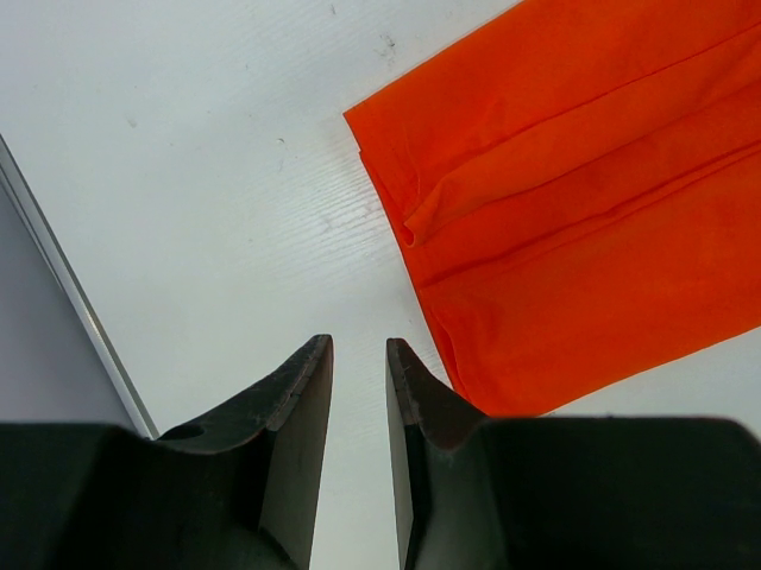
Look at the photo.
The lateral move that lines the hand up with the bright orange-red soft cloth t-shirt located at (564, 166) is 11.5 centimeters to the right.
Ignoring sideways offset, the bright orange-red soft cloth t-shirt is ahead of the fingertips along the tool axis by 15.0 centimeters.
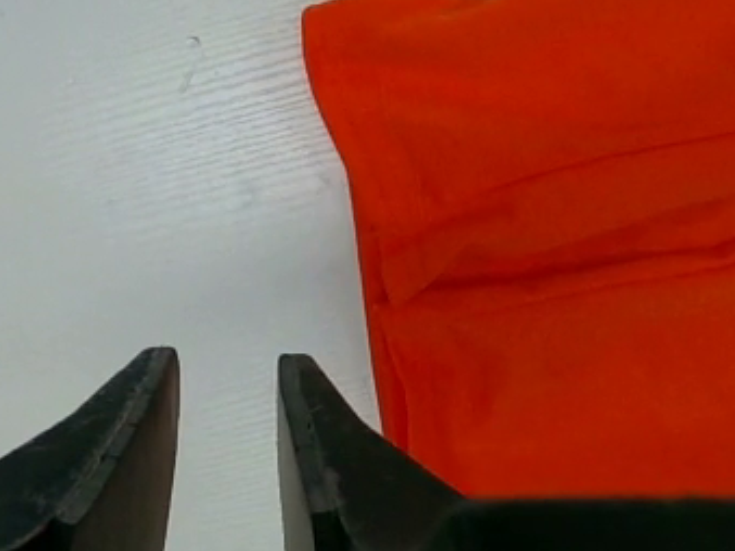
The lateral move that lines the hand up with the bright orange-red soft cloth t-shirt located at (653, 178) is 14.6 centimeters to the right.
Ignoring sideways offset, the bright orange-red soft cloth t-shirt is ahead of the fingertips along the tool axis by 13.6 centimeters.
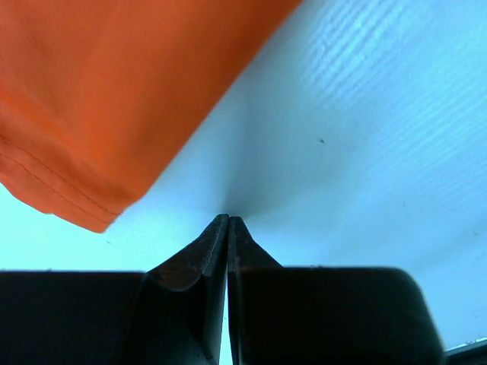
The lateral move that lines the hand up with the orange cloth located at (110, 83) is 4.3 centimeters to the left.
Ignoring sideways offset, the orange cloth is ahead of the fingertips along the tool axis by 1.2 centimeters.
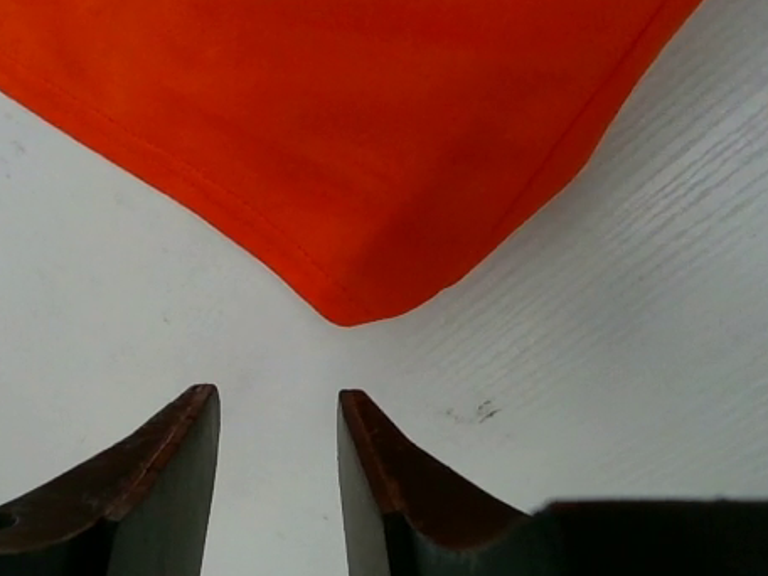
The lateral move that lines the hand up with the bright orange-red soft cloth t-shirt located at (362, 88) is 2.2 centimeters to the right.
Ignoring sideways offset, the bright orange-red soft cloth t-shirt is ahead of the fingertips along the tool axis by 8.2 centimeters.
